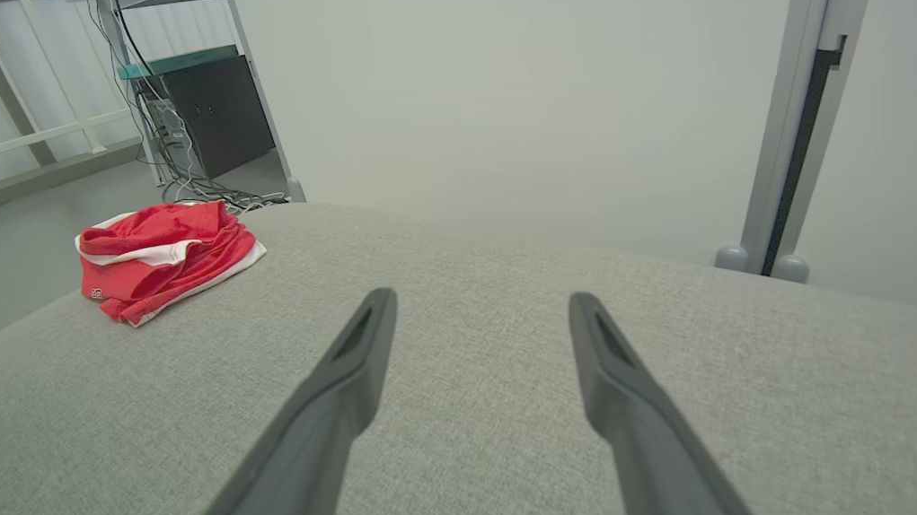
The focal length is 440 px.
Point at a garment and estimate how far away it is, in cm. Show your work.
Pixel: (160, 253)
Endpoints: (83, 293), (229, 214)
Span in pixels = √((229 - 83)² + (293 - 214)²) = 166 px
True span ≈ 15.1 cm
Depth = focal length · true span / span in pixels = 440 · 15.1 / 166 = 40.0 cm
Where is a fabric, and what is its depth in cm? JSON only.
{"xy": [870, 407], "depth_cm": 21.0}
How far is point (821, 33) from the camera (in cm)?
44.3
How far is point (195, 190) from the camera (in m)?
1.822
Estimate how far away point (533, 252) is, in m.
0.392
